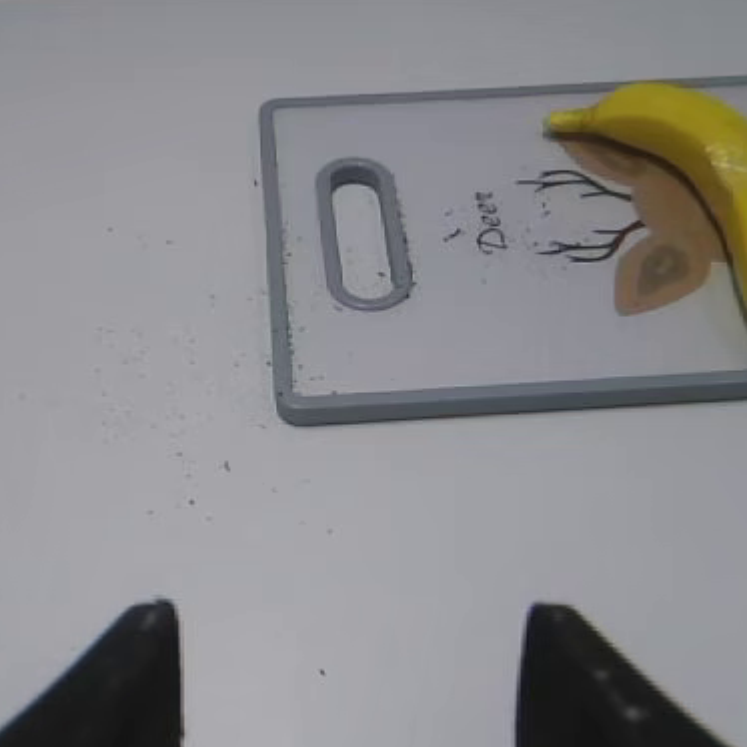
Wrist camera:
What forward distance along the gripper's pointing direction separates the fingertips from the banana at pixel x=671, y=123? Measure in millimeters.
406
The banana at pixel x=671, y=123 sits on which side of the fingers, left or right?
right
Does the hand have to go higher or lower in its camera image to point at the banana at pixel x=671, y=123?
up
